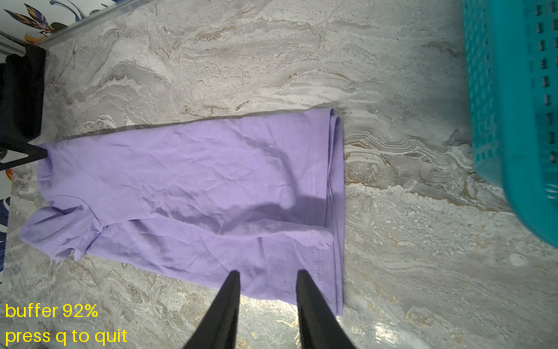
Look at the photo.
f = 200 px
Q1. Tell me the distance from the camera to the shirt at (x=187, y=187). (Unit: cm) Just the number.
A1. 30.4

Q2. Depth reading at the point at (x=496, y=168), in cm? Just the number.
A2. 13.6

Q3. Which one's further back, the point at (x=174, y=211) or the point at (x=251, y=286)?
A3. point at (x=174, y=211)

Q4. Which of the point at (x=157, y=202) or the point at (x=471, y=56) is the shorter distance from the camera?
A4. point at (x=471, y=56)

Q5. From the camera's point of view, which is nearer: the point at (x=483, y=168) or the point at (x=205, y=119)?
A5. point at (x=483, y=168)

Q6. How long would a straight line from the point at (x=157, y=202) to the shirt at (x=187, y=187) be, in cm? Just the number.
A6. 6.9

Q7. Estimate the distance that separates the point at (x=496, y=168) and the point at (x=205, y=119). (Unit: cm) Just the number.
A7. 31.8

